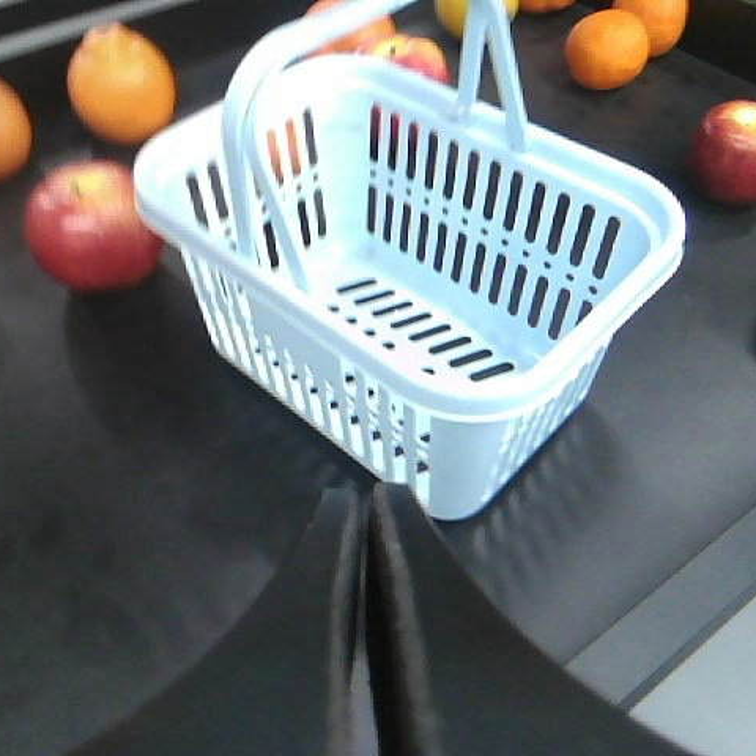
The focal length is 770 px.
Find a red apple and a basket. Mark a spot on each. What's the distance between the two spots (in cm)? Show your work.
Red apple: pixel (87, 235), depth ≈ 53.2 cm
Basket: pixel (422, 266), depth ≈ 57.1 cm
Gap across the image ≈ 23.3 cm
Depth gap = 57.1 - 53.2 = 3.9 cm
Total distance = sqrt(gap across the image^2 + depth gap^2) = sqrt(23.3^2 + 3.9^2) = 23.6 cm
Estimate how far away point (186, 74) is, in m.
0.81
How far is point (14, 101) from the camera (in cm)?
66.3
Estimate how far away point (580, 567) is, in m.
0.43
